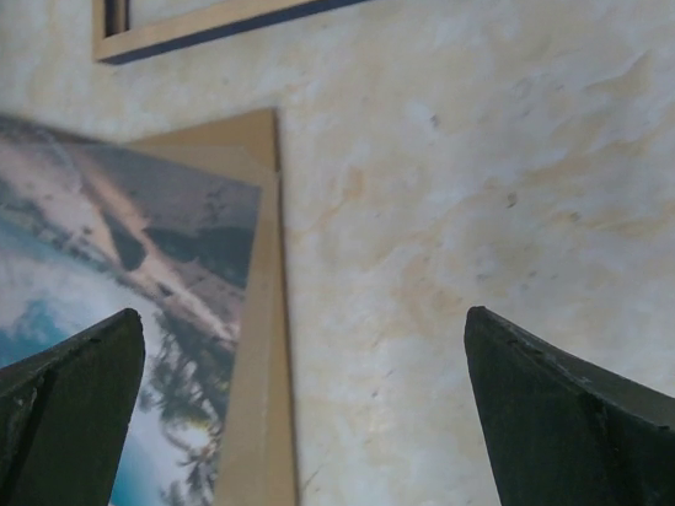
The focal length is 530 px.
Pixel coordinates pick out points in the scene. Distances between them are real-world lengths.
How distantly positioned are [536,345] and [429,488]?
20.2 cm

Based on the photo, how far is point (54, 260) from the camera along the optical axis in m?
0.48

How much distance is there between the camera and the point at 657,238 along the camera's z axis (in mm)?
223

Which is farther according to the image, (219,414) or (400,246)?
(219,414)

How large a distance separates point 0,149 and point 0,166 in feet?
0.06

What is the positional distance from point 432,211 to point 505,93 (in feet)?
0.22

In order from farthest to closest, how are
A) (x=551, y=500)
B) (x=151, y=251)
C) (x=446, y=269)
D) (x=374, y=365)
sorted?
1. (x=151, y=251)
2. (x=374, y=365)
3. (x=446, y=269)
4. (x=551, y=500)

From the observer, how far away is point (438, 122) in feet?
0.89

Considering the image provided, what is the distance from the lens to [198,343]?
1.233 feet

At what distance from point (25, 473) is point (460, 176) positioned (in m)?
0.23

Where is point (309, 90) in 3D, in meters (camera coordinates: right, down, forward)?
(-0.017, -0.098, 0.316)

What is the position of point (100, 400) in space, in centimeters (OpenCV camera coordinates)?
(-5.1, 3.2, 11.3)

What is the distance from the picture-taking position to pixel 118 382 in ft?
0.41

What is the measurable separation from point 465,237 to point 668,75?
10.8 centimetres

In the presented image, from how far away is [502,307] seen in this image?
260 millimetres

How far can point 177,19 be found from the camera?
0.35m

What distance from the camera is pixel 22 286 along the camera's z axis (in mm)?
516

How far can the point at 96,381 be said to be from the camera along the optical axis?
0.11 meters

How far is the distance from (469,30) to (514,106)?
0.05m

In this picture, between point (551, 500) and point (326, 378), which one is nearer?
point (551, 500)

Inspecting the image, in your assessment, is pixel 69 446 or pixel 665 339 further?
pixel 665 339

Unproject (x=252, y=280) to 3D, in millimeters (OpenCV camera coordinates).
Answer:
(-55, 18, 343)

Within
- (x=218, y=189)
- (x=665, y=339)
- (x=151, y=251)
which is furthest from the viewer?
(x=151, y=251)
